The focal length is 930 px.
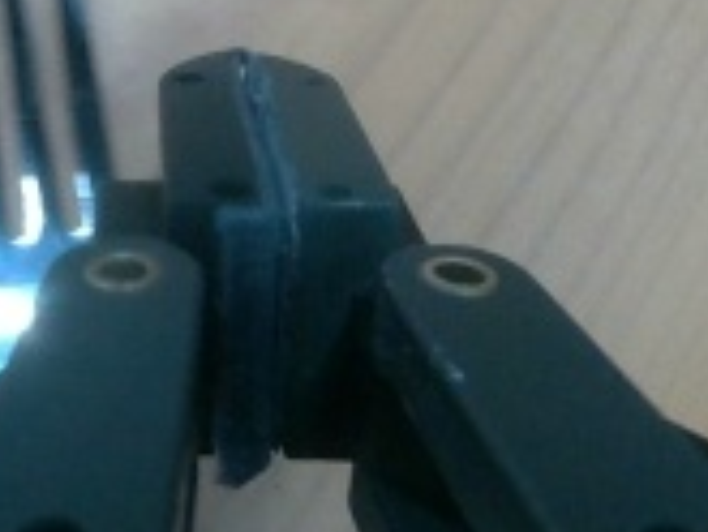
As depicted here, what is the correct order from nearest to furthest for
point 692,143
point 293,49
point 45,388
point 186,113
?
point 45,388
point 186,113
point 293,49
point 692,143

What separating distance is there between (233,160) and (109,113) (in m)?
0.03

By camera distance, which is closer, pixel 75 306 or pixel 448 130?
pixel 75 306

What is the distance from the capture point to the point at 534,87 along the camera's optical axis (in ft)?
0.42

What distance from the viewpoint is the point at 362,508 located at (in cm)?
9.1

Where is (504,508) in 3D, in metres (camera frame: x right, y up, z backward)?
(0.009, -0.016, -0.064)

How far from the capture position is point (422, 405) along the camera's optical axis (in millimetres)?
75

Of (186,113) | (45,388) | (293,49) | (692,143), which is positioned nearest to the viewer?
(45,388)

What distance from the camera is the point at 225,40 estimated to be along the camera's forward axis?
4.46 inches

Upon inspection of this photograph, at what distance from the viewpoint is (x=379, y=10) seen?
4.76 inches

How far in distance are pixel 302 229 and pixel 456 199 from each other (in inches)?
1.76

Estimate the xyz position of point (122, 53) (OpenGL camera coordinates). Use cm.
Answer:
(-2.8, 2.6, -10.8)

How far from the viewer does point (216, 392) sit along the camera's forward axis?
86mm

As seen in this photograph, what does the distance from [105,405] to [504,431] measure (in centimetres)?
2.7

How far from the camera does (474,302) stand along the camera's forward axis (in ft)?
0.26

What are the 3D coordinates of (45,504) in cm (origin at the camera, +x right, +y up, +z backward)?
(-1.9, -1.4, -5.4)

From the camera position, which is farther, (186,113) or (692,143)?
(692,143)

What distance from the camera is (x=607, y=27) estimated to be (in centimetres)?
13.3

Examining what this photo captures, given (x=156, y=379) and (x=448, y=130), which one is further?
(x=448, y=130)

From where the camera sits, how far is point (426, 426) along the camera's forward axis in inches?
2.95

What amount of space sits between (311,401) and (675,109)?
75mm
